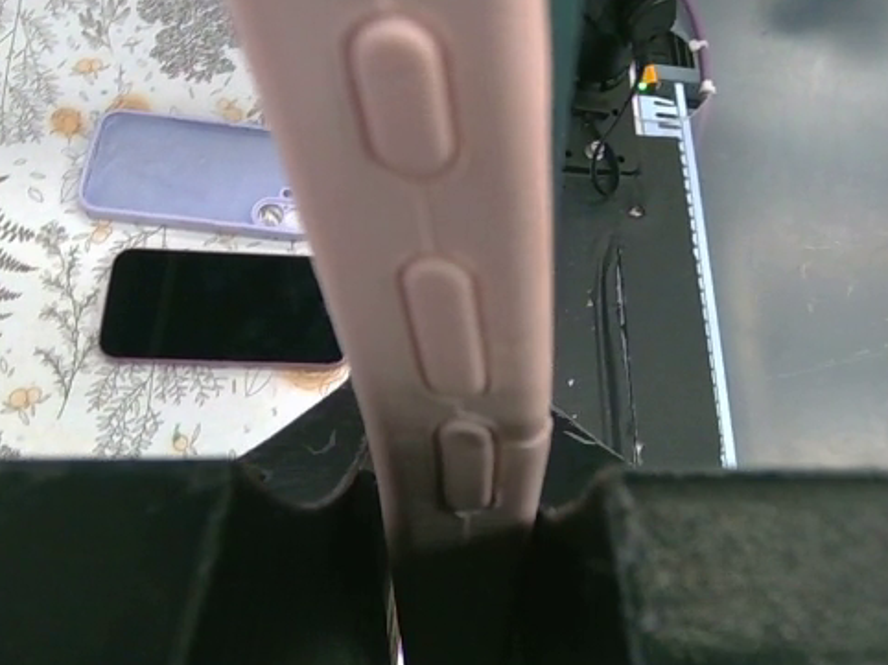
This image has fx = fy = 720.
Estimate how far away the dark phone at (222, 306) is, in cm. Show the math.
Physical span ≈ 6.8 cm
Edges: (220, 362), (225, 254)
Apparent span = sqrt((225 - 220)^2 + (362 - 254)^2) = 108 px
Depth = focal length * physical span / apparent span = 720 * 6.8 / 108 = 45.3 cm
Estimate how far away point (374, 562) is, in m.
0.078
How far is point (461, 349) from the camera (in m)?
0.057
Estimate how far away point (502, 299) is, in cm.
5.3
